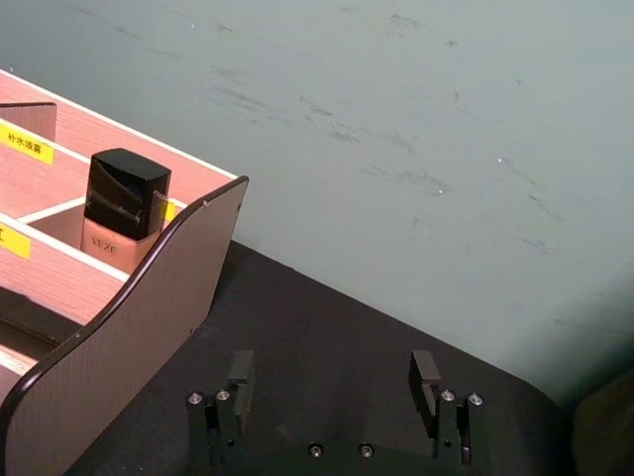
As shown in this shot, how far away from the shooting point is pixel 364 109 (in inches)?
15.79

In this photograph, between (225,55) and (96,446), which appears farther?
(225,55)

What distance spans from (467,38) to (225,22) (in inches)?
9.60

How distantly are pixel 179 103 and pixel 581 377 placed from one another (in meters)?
0.56

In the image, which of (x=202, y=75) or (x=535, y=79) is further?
(x=202, y=75)

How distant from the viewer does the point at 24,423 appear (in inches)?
6.05

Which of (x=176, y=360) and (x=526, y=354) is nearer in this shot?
(x=176, y=360)

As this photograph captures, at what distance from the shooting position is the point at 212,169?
290 millimetres

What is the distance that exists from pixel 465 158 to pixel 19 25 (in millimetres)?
550

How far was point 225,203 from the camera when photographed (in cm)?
26.6

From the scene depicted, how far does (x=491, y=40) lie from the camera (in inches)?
13.78

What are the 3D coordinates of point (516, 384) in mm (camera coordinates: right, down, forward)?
(224, 162, 429)

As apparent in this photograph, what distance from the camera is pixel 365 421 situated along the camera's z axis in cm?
31.1

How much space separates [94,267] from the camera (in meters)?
0.20

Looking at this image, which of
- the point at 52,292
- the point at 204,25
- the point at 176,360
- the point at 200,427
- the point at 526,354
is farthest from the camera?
the point at 526,354

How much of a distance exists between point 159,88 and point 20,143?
0.739 feet

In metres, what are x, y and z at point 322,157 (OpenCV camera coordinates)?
(0.009, -0.089, 0.431)

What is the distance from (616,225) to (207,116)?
1.455 ft

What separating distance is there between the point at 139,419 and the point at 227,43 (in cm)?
36.6

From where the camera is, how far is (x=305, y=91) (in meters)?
0.41

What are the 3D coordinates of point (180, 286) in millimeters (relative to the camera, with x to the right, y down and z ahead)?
(-87, 31, 253)

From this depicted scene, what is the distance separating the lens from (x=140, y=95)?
0.46 metres

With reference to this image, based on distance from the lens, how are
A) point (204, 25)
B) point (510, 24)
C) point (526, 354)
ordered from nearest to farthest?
point (510, 24), point (204, 25), point (526, 354)
